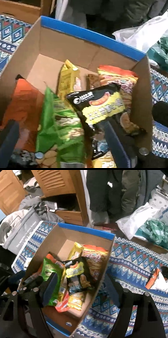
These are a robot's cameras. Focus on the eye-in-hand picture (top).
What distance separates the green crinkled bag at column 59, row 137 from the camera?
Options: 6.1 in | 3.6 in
6.1 in
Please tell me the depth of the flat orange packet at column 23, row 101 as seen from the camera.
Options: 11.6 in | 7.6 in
7.6 in
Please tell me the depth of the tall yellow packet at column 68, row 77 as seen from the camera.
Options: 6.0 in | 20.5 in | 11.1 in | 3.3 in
11.1 in
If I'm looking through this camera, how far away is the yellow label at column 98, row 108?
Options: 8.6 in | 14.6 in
8.6 in
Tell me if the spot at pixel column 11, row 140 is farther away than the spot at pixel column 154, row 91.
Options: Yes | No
No
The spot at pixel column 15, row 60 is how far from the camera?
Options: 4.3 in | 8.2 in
8.2 in
